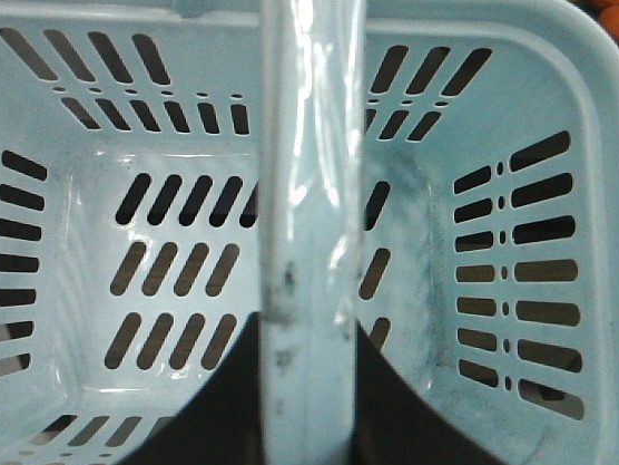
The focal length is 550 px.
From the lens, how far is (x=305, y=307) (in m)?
0.08

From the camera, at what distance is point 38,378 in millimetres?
295

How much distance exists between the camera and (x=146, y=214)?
327mm

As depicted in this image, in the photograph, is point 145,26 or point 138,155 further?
point 138,155

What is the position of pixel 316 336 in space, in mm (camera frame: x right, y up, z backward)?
(1, -15, -79)

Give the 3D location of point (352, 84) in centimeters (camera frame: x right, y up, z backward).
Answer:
(0.6, 2.2, -8.2)

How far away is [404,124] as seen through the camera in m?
0.29

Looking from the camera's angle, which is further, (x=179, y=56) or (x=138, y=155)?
(x=138, y=155)

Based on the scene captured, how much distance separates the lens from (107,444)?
0.27 metres

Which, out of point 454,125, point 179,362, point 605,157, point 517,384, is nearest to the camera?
point 605,157

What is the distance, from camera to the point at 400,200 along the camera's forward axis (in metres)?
0.34

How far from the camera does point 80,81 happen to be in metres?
0.25

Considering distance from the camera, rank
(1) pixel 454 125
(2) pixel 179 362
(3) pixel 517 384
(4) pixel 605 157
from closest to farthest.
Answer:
(4) pixel 605 157
(3) pixel 517 384
(1) pixel 454 125
(2) pixel 179 362

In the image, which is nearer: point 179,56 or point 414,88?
point 179,56

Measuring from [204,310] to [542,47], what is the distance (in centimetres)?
22.2

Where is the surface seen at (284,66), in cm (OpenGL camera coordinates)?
(-0.4, 2.5, -8.1)

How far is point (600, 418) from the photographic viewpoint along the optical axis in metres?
0.20

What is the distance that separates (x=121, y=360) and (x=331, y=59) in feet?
0.91

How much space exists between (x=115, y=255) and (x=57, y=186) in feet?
0.17

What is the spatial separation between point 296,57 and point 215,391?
0.167ft

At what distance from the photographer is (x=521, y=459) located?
0.23m

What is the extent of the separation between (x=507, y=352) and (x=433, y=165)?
0.12m

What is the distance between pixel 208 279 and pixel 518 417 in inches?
7.00
